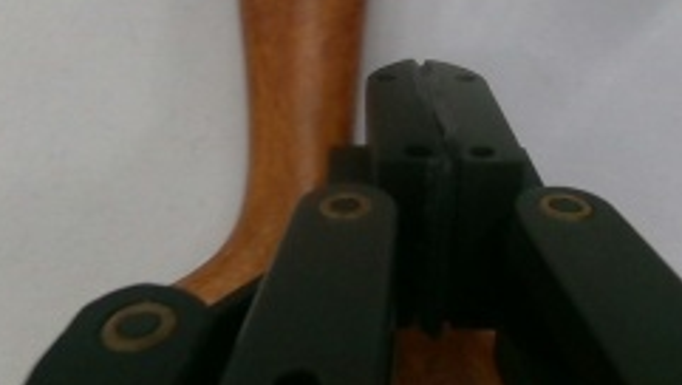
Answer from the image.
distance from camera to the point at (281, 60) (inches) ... 4.2
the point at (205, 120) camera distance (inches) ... 4.8
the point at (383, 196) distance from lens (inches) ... 3.2
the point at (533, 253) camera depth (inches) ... 2.9
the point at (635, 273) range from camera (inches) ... 2.6
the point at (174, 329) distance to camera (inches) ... 2.5
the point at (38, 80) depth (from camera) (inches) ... 4.7
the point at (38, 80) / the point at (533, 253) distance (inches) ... 3.9
